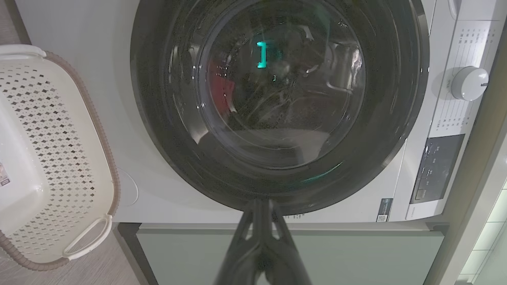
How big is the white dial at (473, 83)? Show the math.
Real size ≈ 5.8 cm
Edges: (453, 79), (486, 87)
Apparent size = sqrt((486 - 453)^2 + (87 - 79)^2) = 34 px
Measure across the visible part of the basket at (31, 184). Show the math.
Real size ≈ 30.7 cm
Edges: (31, 46), (31, 268)
Apparent size = 268 - 46 = 222 px
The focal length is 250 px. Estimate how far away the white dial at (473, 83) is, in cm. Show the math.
Depth = focal length * real size / apparent size = 250 * 5.8 / 34 = 42.6 cm
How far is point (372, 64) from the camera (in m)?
0.411
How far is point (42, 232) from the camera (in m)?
0.429
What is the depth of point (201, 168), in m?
0.500
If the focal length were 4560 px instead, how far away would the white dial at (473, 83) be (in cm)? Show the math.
Depth = focal length * real size / apparent size = 4560 * 5.8 / 34 = 777.9 cm
